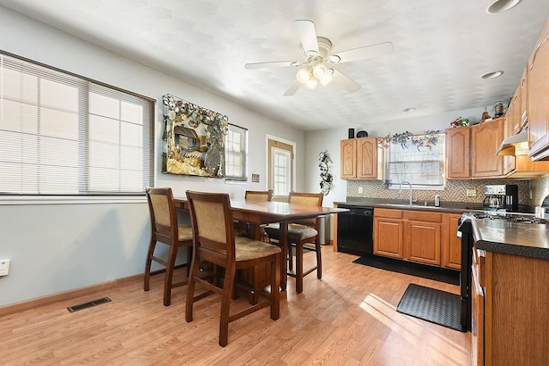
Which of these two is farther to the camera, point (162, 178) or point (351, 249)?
point (351, 249)

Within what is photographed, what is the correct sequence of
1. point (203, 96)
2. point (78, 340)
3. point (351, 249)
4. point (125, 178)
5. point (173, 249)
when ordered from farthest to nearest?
point (351, 249), point (203, 96), point (125, 178), point (173, 249), point (78, 340)

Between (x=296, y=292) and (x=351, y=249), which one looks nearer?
(x=296, y=292)

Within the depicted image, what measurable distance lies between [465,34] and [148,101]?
309 centimetres

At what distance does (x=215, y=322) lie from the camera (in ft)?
6.41

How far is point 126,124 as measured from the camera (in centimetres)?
269

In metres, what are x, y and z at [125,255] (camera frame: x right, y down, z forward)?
(-1.56, 0.76, 2.64)

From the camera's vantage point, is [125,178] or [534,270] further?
[125,178]

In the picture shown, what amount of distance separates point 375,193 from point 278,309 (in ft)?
10.9

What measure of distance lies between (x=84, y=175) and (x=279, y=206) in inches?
73.5

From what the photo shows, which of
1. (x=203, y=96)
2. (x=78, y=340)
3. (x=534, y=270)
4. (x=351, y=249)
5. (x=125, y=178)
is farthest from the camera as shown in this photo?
(x=351, y=249)

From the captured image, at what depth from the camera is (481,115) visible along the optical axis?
12.4 ft

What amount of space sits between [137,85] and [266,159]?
2307 mm

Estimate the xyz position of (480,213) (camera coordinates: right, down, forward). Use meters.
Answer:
(2.18, 0.33, 2.70)

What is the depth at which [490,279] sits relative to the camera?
1.08 metres

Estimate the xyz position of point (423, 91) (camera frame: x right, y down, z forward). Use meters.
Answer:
(1.90, -1.17, 3.24)

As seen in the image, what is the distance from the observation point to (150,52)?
247 centimetres

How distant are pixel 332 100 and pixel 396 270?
8.24 ft

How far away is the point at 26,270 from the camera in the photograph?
2.03 metres

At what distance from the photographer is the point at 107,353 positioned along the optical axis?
1.58 metres

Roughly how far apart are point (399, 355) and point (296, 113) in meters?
3.58

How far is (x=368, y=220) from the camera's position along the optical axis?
400 cm

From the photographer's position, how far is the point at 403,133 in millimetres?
4412
